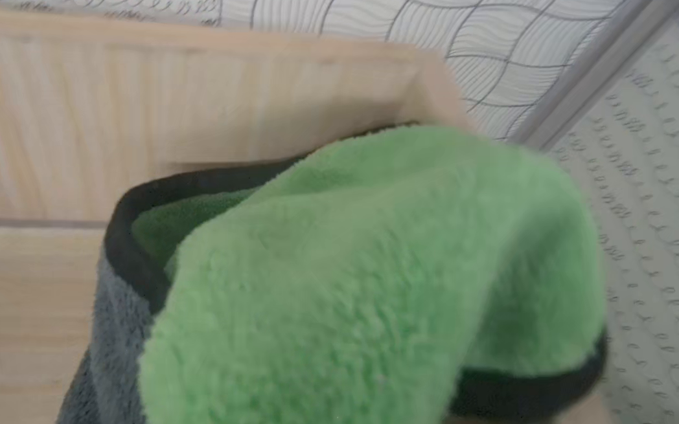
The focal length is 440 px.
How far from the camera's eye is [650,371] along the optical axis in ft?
1.638

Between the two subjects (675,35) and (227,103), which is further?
(675,35)

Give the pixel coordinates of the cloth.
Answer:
[333, 331]

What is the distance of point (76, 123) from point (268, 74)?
2.85 inches

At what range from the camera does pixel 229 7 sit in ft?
1.257

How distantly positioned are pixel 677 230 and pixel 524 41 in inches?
8.34

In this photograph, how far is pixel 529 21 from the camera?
47.7 centimetres

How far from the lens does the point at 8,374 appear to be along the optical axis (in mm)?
162

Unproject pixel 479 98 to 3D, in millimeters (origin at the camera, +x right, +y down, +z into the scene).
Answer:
(155, -126, 552)

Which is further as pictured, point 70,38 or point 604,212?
point 604,212

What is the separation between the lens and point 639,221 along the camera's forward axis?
0.505 metres

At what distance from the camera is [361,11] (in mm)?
420

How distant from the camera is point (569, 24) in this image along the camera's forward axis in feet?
1.622

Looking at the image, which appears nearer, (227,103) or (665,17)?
(227,103)

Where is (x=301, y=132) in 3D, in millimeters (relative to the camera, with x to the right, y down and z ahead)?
(-15, -27, 156)

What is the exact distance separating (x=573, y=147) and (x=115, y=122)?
552 mm

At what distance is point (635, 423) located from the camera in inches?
20.18

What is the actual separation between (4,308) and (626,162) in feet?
1.830
